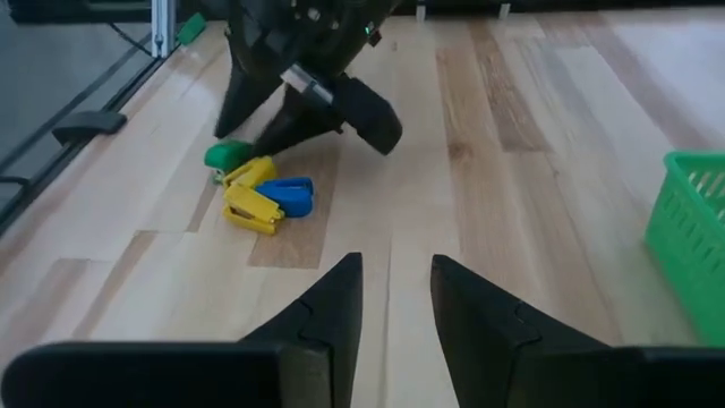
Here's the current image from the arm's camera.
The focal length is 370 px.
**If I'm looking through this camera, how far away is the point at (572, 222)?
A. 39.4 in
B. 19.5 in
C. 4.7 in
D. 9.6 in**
D. 9.6 in

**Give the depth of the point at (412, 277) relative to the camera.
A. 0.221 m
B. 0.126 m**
A. 0.221 m

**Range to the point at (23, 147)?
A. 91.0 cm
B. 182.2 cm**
B. 182.2 cm

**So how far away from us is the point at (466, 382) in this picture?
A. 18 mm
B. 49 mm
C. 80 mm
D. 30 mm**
C. 80 mm

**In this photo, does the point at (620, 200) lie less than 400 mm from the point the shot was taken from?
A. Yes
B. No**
A. Yes

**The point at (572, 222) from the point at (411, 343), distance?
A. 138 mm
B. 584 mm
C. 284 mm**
A. 138 mm

